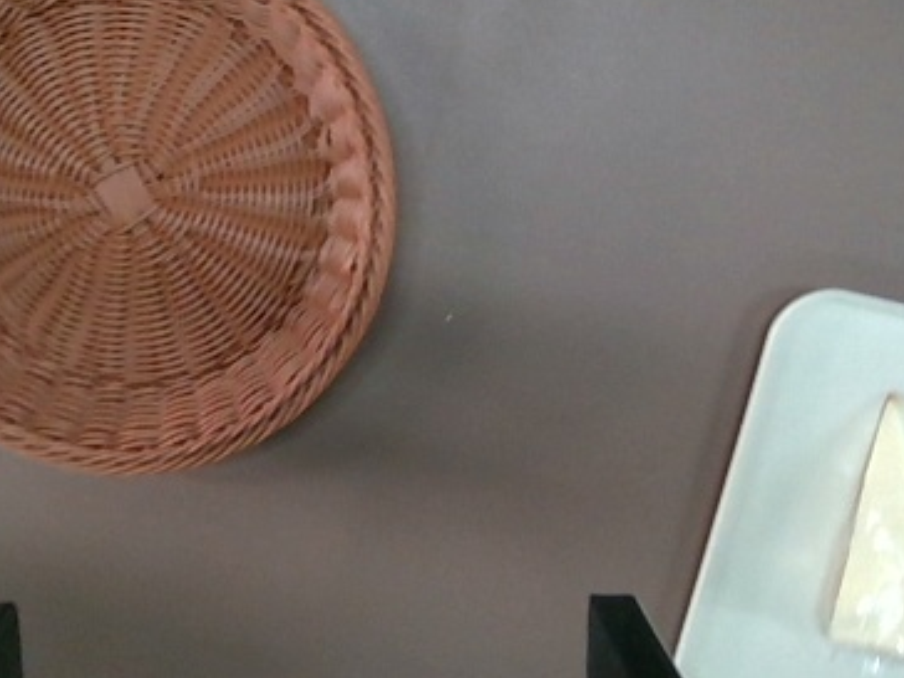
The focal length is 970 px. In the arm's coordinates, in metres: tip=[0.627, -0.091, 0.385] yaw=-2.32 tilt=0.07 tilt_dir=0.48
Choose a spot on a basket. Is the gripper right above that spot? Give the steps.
Basket: pixel (115, 185)
Spot straight below the gripper: (382, 270)
Gap right in the picture ≈ -0.150 m
Gap up in the picture ≈ 0.041 m
Picture right, in the arm's axes = (cos(yaw), sin(yaw)) = (cos(-2.32), sin(-2.32)) = (-0.681, -0.732)
Picture up, in the arm's axes = (-sin(yaw), cos(yaw)) = (0.732, -0.681)
Move = gap right · picture right + gap up · picture up = -0.150 · (-0.681, -0.732) + 0.041 · (0.732, -0.681) = (0.132, 0.082) m
New position = tip + move = (0.627, -0.091) + (0.132, 0.082) = (0.759, -0.009) m
Distance to move = √(0.132² + 0.082²) = 0.155 m
Lined up (within 0.02 m)? 0.155 ≥ 0.02, so no
